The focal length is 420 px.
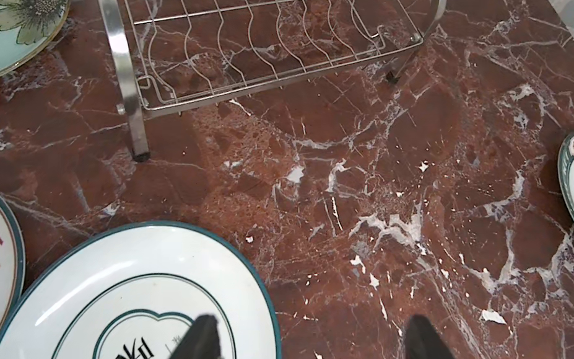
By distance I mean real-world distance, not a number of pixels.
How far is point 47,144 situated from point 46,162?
16 millimetres

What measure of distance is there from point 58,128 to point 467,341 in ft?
1.42

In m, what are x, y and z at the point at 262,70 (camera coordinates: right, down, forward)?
(-0.028, -0.120, 0.476)

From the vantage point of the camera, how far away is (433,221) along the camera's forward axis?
0.46 metres

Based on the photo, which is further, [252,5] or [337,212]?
[252,5]

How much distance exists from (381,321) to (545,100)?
1.335 feet

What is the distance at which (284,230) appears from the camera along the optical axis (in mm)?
419

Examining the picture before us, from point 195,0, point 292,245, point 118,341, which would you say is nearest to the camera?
point 118,341

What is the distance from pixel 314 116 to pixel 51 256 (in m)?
0.27

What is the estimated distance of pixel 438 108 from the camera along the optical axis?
1.712 feet

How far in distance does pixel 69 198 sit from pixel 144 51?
0.16 meters

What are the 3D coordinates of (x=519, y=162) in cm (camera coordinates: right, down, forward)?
(30.4, -2.2, 52.5)

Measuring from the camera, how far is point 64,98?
41.0 centimetres

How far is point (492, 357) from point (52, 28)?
52.3cm

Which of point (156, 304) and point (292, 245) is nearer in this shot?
point (156, 304)

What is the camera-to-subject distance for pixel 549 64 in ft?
2.00

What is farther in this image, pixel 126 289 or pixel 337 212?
pixel 337 212

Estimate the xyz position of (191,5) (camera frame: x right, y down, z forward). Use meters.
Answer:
(-0.113, -0.194, 0.482)

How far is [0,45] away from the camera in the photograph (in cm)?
40.1

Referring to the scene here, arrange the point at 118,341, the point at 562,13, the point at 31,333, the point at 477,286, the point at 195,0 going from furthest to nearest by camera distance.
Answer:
the point at 562,13 > the point at 195,0 > the point at 477,286 > the point at 118,341 > the point at 31,333

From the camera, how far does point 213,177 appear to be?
420mm

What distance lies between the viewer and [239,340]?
1.217ft

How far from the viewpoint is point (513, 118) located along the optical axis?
1.803 ft
